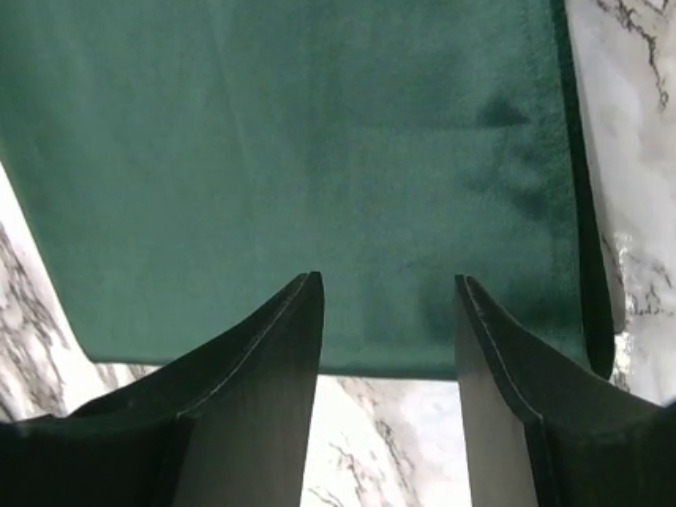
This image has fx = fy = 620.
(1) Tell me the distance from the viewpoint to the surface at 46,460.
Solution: Close to 48mm.
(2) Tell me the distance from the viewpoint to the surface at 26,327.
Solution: Close to 359mm.
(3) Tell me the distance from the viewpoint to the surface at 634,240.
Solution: Close to 170mm.
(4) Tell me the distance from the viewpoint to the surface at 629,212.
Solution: Close to 168mm.
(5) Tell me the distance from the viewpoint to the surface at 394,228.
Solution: Close to 204mm.
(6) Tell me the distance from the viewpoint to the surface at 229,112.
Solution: Close to 226mm.
